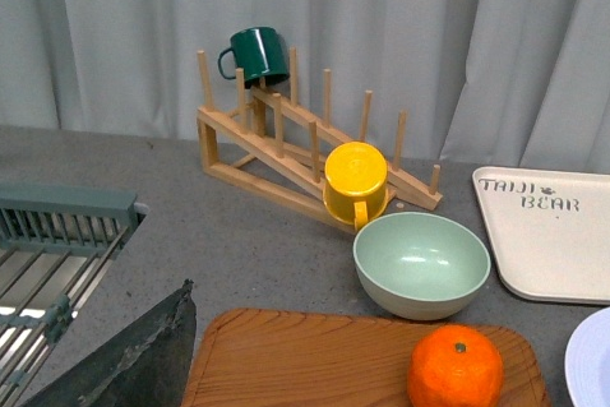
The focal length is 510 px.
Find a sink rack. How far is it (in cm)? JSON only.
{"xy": [27, 271], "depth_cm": 64.1}
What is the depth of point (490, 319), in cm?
51.8
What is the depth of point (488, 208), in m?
0.69
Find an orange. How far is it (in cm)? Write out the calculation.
Pixel: (456, 377)
Edges: (409, 365), (500, 392)
Apparent size = √((500 − 409)² + (392 − 365)²) = 95 px
Real size ≈ 6.9 cm
Depth = focal length × real size / apparent size = 510 × 6.9 / 95 = 37.0 cm
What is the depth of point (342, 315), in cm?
49.6
